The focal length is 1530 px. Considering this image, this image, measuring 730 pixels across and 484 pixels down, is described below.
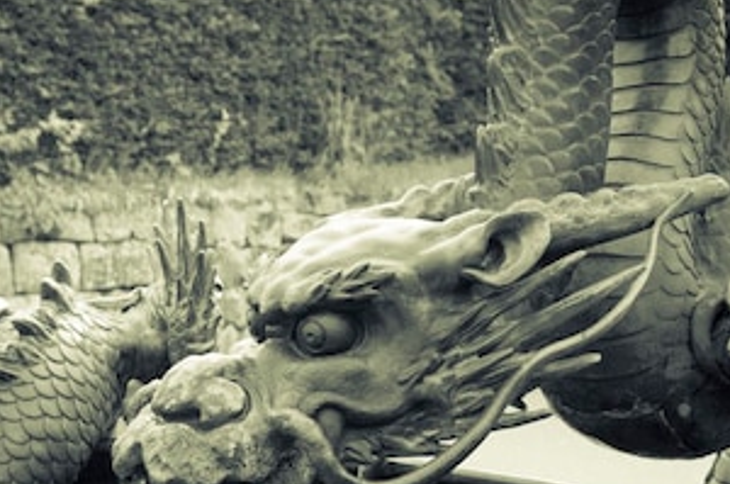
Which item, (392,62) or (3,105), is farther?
(392,62)

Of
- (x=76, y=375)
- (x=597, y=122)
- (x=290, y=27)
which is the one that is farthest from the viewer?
(x=290, y=27)

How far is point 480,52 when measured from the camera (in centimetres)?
1227

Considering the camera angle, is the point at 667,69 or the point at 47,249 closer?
the point at 667,69

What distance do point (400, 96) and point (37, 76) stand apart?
131 inches

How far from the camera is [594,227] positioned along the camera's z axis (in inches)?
103

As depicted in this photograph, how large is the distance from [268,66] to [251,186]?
828 millimetres

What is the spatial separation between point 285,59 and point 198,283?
255 inches

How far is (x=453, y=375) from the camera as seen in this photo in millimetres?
2508

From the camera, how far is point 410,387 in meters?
2.48

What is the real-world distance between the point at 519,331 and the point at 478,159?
54 centimetres

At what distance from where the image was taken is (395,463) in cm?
326

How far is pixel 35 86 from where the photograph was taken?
9.22 metres

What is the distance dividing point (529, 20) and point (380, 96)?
843cm

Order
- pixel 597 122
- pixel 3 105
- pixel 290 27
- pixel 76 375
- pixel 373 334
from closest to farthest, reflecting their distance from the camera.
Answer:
pixel 373 334, pixel 597 122, pixel 76 375, pixel 3 105, pixel 290 27

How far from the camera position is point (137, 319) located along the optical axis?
4.27 meters

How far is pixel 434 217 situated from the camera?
9.71 ft

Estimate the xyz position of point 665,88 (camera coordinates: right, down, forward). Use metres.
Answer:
(0.64, -0.33, 3.33)

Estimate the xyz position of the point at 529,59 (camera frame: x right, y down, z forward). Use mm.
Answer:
(326, -362, 3093)

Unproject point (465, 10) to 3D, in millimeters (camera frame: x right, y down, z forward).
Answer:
(783, -1800, 12124)

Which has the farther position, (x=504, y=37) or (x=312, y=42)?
(x=312, y=42)

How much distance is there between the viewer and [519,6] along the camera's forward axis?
3.12 m

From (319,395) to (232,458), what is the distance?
0.63 ft
